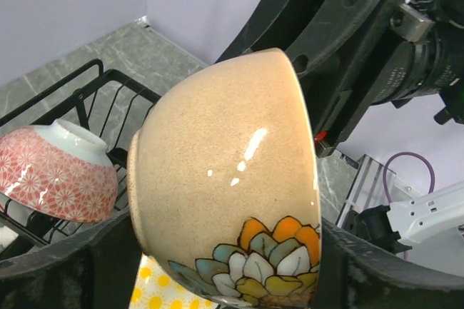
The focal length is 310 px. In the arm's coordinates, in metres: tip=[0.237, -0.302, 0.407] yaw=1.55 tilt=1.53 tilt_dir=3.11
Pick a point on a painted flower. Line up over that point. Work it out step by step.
Painted flower: at (257, 274)
Where the gripper would land: (220, 209)
Error right in the picture ≈ 0.005 m
Error up in the picture ≈ -0.043 m
Picture right, in the arm's axes = (cos(yaw), sin(yaw)) = (cos(1.55), sin(1.55)) = (0.021, 1.000)
Picture up, in the arm's axes = (-sin(yaw), cos(yaw)) = (-1.000, 0.021)
Move = error right × picture right + error up × picture up = 0.005 × (0.021, 1.000) + (-0.043) × (-1.000, 0.021) = (0.043, 0.004) m
Target = tip + move = (0.237, -0.302) + (0.043, 0.004) = (0.280, -0.298) m
Distance to move = √(0.043² + 0.004²) = 0.043 m
Lined up already (within 0.02 m)? 0.043 ≥ 0.02, so no
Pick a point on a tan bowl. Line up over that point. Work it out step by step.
Tan bowl: at (223, 196)
Where the gripper would land: (220, 209)
Error right in the picture ≈ -0.010 m
Error up in the picture ≈ -0.025 m, after correcting for the viewing angle (in raw pixels, the point is above the landing spot)
Picture right, in the arm's axes = (cos(yaw), sin(yaw)) = (cos(1.55), sin(1.55)) = (0.021, 1.000)
Picture up, in the arm's axes = (-sin(yaw), cos(yaw)) = (-1.000, 0.021)
Move = error right × picture right + error up × picture up = -0.010 × (0.021, 1.000) + (-0.025) × (-1.000, 0.021) = (0.025, -0.011) m
Target = tip + move = (0.237, -0.302) + (0.025, -0.011) = (0.262, -0.313) m
Distance to move = √(0.025² + (-0.011)²) = 0.027 m
Lined up already (within 0.02 m)? 0.027 ≥ 0.02, so no
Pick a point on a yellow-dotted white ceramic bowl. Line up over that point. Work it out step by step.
Yellow-dotted white ceramic bowl: at (165, 305)
Where the gripper would land: (220, 209)
Error right in the picture ≈ -0.011 m
Error up in the picture ≈ -0.019 m
Picture right, in the arm's axes = (cos(yaw), sin(yaw)) = (cos(1.55), sin(1.55)) = (0.021, 1.000)
Picture up, in the arm's axes = (-sin(yaw), cos(yaw)) = (-1.000, 0.021)
Move = error right × picture right + error up × picture up = -0.011 × (0.021, 1.000) + (-0.019) × (-1.000, 0.021) = (0.019, -0.011) m
Target = tip + move = (0.237, -0.302) + (0.019, -0.011) = (0.256, -0.313) m
Distance to move = √(0.019² + (-0.011)²) = 0.022 m
Lined up already (within 0.02 m)? 0.022 ≥ 0.02, so no
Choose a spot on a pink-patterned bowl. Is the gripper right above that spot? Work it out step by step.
Pink-patterned bowl: at (47, 165)
Where the gripper would land: (220, 209)
Error right in the picture ≈ -0.113 m
Error up in the picture ≈ 0.065 m
Picture right, in the arm's axes = (cos(yaw), sin(yaw)) = (cos(1.55), sin(1.55)) = (0.021, 1.000)
Picture up, in the arm's axes = (-sin(yaw), cos(yaw)) = (-1.000, 0.021)
Move = error right × picture right + error up × picture up = -0.113 × (0.021, 1.000) + 0.065 × (-1.000, 0.021) = (-0.067, -0.112) m
Target = tip + move = (0.237, -0.302) + (-0.067, -0.112) = (0.170, -0.414) m
Distance to move = √((-0.067)² + (-0.112)²) = 0.131 m
Lined up (within 0.02 m)? 0.131 ≥ 0.02, so no
